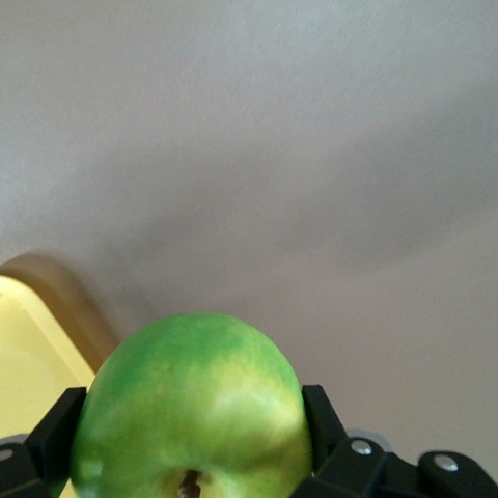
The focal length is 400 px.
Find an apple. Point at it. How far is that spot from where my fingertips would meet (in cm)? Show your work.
Where the fingertips would meet: at (194, 396), depth ≈ 16.4 cm
Apple: at (193, 410), depth ≈ 11.2 cm
Ahead = object depth - fingertip depth = 11.2 - 16.4 = -5.2 cm
Right of the fingertips ≈ 0.3 cm
Down from the fingertips ≈ -1.5 cm
Total distance = √(ahead² + right² + down²) = √((-5.2)² + 0.3² + (-1.5)²) = 5.4 cm
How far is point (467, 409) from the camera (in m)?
0.34
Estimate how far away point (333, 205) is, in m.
0.29
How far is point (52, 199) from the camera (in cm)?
28.9
